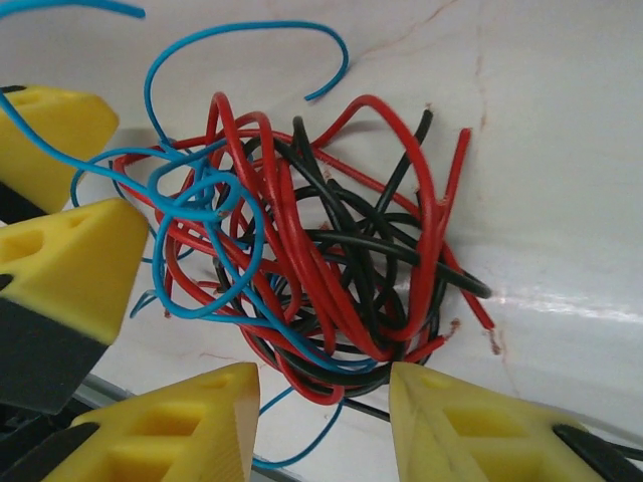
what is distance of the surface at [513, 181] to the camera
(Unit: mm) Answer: That's 118 mm.
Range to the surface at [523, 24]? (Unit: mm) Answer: 105 mm.
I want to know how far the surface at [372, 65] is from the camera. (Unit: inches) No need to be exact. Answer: That's 5 in.
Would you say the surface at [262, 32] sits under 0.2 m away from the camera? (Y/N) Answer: Y
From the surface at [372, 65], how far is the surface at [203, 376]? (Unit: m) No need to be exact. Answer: About 0.11 m apart.
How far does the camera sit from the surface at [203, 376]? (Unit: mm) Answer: The surface at [203, 376] sits about 82 mm away.
